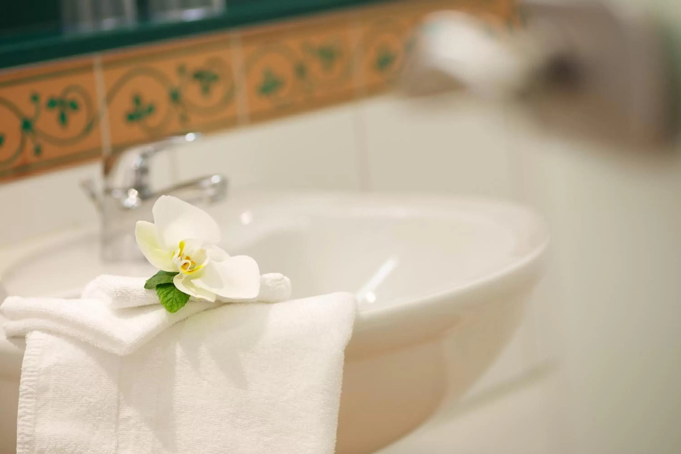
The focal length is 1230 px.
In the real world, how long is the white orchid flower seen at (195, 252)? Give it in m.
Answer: approximately 0.096 metres
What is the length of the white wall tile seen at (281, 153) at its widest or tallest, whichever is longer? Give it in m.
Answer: approximately 0.188 metres
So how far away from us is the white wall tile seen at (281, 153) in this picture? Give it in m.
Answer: approximately 1.299 metres
